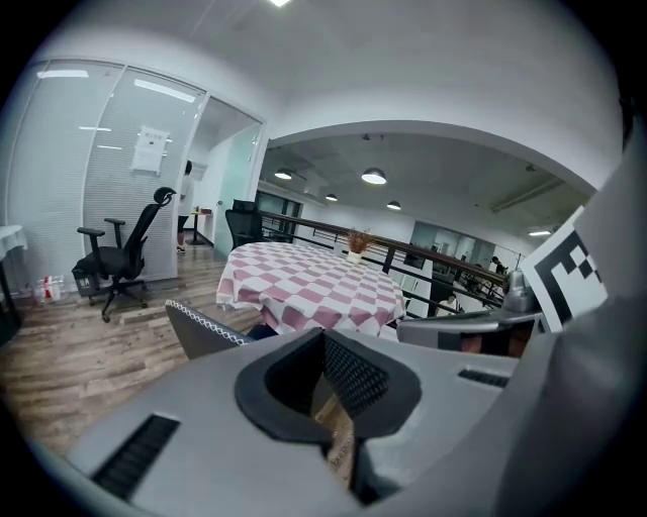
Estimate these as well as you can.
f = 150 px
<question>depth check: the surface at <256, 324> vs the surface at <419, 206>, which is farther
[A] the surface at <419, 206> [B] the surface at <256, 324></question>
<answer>A</answer>
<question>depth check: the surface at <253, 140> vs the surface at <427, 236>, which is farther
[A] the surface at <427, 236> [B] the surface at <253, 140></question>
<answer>A</answer>
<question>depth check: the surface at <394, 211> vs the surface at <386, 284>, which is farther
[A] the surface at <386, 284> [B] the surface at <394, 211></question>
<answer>B</answer>
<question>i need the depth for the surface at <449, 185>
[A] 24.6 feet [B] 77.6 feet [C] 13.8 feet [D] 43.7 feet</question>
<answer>C</answer>
